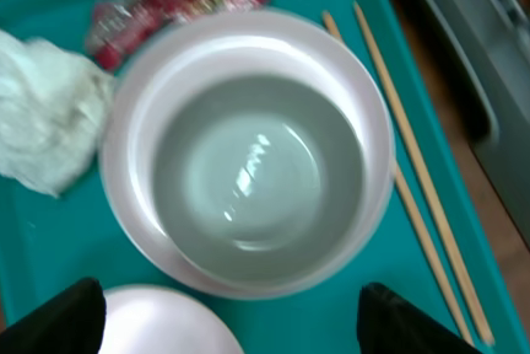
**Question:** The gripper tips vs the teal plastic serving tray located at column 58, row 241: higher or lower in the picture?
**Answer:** Lower

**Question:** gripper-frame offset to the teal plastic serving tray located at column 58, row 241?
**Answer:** 0.118 m left, 0.096 m down and 0.145 m forward

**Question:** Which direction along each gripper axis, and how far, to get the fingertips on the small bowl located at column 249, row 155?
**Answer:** 0.011 m right, 0.043 m down and 0.168 m forward

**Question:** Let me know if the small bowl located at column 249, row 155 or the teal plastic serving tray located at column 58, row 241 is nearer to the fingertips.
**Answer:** The small bowl

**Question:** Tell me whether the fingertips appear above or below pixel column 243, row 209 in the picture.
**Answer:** Below

